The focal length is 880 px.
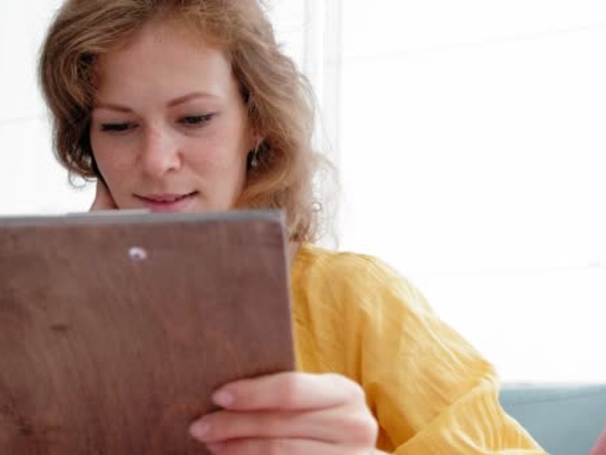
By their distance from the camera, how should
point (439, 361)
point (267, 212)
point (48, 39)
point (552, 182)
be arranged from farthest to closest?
point (552, 182), point (48, 39), point (439, 361), point (267, 212)

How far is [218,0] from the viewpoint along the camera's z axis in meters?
1.39

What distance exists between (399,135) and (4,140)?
1646 mm

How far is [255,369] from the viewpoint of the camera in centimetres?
65

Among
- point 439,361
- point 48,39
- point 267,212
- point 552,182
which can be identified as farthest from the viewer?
point 552,182

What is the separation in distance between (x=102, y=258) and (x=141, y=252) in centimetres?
3

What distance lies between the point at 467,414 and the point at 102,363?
590 mm

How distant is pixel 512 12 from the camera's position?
7.48 feet

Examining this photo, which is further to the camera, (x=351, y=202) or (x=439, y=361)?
(x=351, y=202)

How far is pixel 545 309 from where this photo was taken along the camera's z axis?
2238mm

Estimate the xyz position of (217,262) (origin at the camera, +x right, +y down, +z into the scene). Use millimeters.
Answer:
(-58, 24, 598)

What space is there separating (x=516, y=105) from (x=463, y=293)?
51 cm

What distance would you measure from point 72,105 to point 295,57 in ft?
3.95

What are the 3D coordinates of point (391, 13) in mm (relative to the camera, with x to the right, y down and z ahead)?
(246, -593, 2458)

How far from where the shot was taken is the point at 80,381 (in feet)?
2.25

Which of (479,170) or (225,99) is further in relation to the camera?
(479,170)

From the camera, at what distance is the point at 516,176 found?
2233 mm

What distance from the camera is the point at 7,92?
11.0 feet

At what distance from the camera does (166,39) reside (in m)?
1.30

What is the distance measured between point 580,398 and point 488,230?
768mm

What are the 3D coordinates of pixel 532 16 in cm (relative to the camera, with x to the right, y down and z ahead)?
(58, -54, 225)

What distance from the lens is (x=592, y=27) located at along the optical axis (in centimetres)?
216
